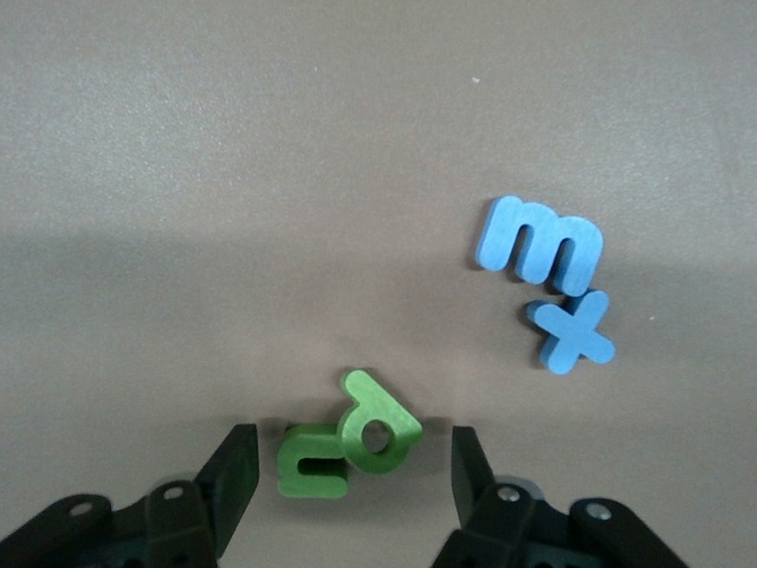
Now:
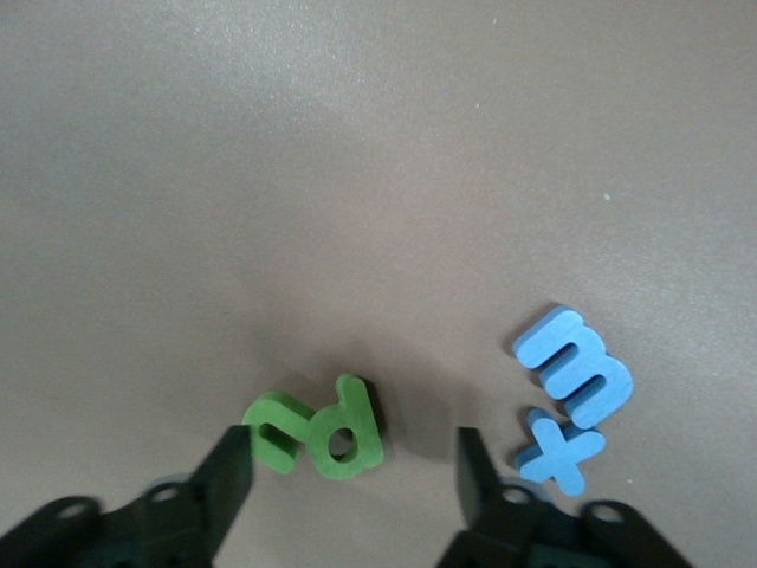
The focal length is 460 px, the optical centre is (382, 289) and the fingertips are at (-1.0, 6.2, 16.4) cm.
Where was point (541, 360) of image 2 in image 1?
[506, 256]
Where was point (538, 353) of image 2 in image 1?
[500, 251]
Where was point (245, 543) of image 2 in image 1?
out of view
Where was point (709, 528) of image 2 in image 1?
[744, 319]
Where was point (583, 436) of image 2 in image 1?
[585, 301]
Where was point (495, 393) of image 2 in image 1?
[486, 312]
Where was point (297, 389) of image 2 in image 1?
[312, 413]
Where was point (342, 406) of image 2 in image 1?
[357, 403]
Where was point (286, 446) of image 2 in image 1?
[330, 470]
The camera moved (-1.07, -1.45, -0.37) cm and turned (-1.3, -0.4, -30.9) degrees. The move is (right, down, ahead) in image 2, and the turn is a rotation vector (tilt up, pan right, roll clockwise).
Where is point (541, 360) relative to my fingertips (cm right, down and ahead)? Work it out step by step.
Match in image 1: (506, 256)
Lens distortion: small
With the camera's turn undone = (506, 256) rotated by (1.3, 0.4, 30.9) degrees = (511, 315)
Parallax in y = 315 - 360 = -45 px
Pixels from centre = 315 - 289 = 26 px
Depth = (focal length * move down - pixels from centre * move ahead) / parallax = (460 * (-1.45) - 26 * (-0.37)) / (-45) = (-667 - (-9.62)) / (-45) = -657.38 / (-45) = 14.6 cm
Right of the camera = (x - centre x) * depth / focal length = (541 - 382) * 14.6 / 460 = 5.0 cm
Down from the camera = (y - centre y) * depth / focal length = (360 - 289) * 14.6 / 460 = 2.3 cm
Offset = (right, down, depth) - fingertips = (5.0, 2.3, 14.6) - (-1.0, 6.2, 16.4) = (6.0, -3.9, -1.8) cm
Is that point where the fingertips would close? no
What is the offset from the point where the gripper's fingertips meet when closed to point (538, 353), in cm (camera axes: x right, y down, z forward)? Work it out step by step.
Match in image 1: (500, 251)
Lens distortion: small
With the camera's turn undone = (500, 251) rotated by (1.3, 0.4, 30.9) degrees = (509, 308)
Parallax in y = 308 - 353 = -45 px
Pixels from centre = 308 - 289 = 19 px
Depth = (focal length * move down - pixels from centre * move ahead) / parallax = (460 * (-1.45) - 19 * (-0.37)) / (-45) = (-667 - (-7.03)) / (-45) = -659.97 / (-45) = 14.7 cm
Right of the camera = (x - centre x) * depth / focal length = (538 - 382) * 14.7 / 460 = 5.0 cm
Down from the camera = (y - centre y) * depth / focal length = (353 - 289) * 14.7 / 460 = 2.0 cm
Offset = (right, down, depth) - fingertips = (5.0, 2.0, 14.7) - (-1.0, 6.2, 16.4) = (6.0, -4.2, -1.7) cm
Is that point where the fingertips would close? no
